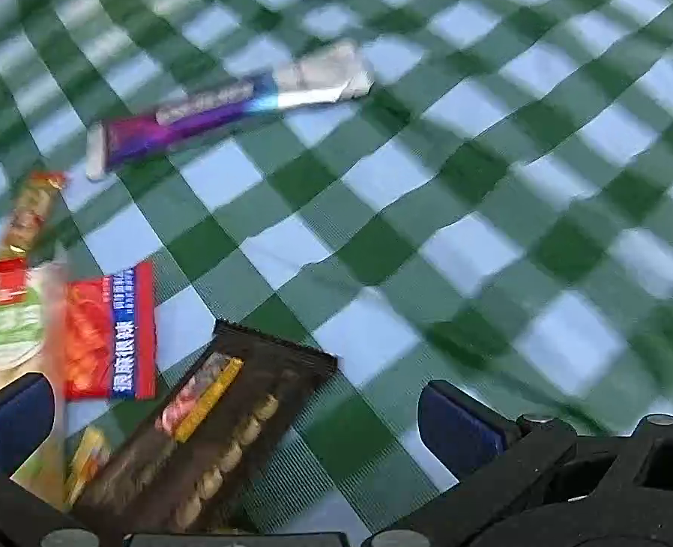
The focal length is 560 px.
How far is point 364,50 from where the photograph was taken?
0.982 feet

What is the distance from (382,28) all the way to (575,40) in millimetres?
115

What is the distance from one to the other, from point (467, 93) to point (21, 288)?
23.3cm

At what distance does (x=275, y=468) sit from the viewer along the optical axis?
7.79 inches

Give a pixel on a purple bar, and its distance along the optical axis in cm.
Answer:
(228, 112), 28.7 cm

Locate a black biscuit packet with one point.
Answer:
[219,436]

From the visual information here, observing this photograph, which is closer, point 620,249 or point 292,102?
point 620,249

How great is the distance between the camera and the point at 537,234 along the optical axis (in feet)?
0.74

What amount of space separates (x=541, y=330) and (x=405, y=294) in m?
0.06

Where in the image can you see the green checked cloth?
(578, 196)

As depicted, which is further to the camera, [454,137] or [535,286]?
[454,137]

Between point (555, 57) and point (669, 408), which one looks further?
point (555, 57)

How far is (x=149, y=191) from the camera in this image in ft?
0.91

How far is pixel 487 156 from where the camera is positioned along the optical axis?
0.25 meters

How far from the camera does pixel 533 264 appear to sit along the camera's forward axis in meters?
0.22

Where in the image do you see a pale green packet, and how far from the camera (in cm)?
(10,339), 20.3 cm

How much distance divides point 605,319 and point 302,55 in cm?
21.6

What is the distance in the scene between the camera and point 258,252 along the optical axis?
0.25m

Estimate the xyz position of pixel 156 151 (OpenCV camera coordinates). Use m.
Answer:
(-0.096, -0.066, 0.287)

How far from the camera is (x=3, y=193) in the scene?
0.30 meters

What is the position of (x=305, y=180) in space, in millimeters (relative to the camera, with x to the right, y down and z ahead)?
(-14, -44, 263)
